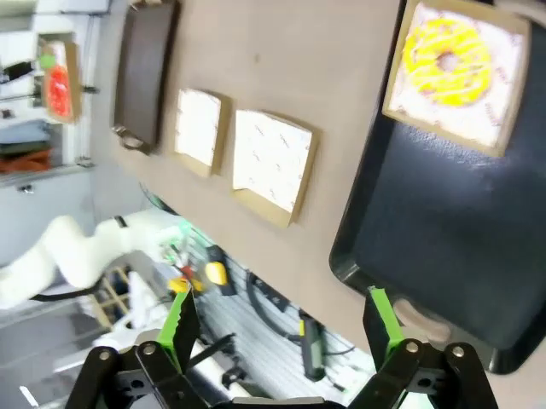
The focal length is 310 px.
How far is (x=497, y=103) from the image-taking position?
0.748 feet

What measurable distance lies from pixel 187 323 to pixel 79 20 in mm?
4059

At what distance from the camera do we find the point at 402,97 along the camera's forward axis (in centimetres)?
28.4

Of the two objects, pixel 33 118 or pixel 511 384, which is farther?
pixel 33 118

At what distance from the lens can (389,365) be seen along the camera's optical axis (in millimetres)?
81

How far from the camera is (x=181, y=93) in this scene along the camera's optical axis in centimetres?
53.9

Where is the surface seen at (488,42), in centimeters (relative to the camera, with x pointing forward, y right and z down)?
(21.3, 20.1, -16.1)

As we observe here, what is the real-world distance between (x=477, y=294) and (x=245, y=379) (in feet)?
2.65

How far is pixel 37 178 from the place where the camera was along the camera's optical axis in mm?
3000

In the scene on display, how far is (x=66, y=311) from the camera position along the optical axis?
3.04m

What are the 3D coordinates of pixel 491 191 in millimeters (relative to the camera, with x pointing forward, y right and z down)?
(267, 222, -21)

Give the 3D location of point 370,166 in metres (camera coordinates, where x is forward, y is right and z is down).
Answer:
(0.342, 0.107, -0.052)

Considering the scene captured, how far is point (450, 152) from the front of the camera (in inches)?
11.38

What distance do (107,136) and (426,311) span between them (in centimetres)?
350.2

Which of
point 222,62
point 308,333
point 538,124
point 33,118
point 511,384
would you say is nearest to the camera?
point 538,124

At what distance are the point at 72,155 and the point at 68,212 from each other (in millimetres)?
768

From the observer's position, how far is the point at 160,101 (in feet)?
2.05

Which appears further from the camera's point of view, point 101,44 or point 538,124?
point 101,44

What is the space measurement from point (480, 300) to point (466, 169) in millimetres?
150

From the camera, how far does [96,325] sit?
2.94 metres

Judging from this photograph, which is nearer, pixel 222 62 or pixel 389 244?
pixel 389 244

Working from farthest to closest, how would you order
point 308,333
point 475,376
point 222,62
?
point 308,333
point 222,62
point 475,376

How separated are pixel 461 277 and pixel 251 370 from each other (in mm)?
756
